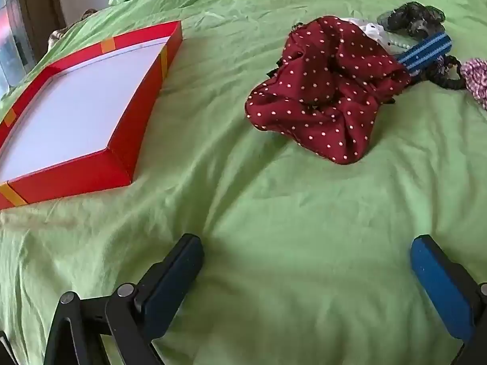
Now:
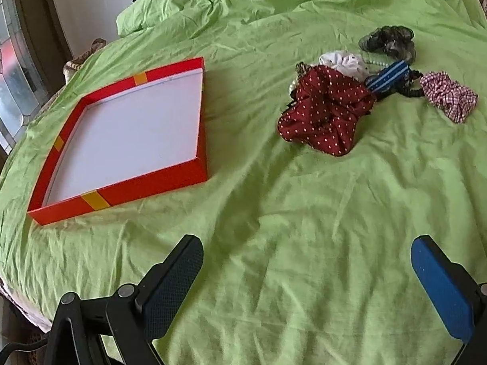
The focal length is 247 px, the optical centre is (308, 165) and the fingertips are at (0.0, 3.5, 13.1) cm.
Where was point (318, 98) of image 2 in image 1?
[317, 61]
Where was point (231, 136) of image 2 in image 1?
[181, 120]
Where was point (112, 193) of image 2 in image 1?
[25, 187]
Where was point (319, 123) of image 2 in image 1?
[315, 104]
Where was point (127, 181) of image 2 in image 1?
[39, 173]
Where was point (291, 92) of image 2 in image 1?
[279, 60]
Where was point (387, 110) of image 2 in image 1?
[417, 101]
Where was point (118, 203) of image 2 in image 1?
[34, 201]
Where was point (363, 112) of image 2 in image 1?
[387, 97]
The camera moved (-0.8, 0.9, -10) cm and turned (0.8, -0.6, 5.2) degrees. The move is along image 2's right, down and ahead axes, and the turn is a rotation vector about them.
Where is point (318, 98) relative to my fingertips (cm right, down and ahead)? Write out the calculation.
Same point in image 1: (317, 61)
Lens distortion: small
Corrected for the turn = (317, 61) rotated by (-0.8, 0.6, -5.2) degrees = (310, 65)
Parallax in y = 65 - 98 = -33 px
Pixels from centre = 65 - 165 = -100 px
Depth = (focal length * move down - pixels from centre * move ahead) / parallax = (247 * 0.9 - (-100) * (-10)) / (-33) = (222.3 - 1000) / (-33) = -777.7 / (-33) = 23.6 cm
Right of the camera: about 0.9 cm
Down from the camera: about -6.6 cm
From the fingertips = (right, down, depth) - fingertips = (0.9, -6.6, 23.6) - (0.0, 3.5, 13.1) = (0.9, -10.1, 10.5) cm
Between the fingers? no
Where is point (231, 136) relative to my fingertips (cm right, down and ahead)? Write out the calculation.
Same point in image 1: (181, 120)
Lens distortion: too large to triangulate
Estimated depth: about 26.2 cm
Right of the camera: about -8.5 cm
Down from the camera: about -3.2 cm
From the fingertips = (right, down, depth) - fingertips = (-8.5, -3.2, 26.2) - (0.0, 3.5, 13.1) = (-8.5, -6.7, 13.1) cm
Between the fingers? no
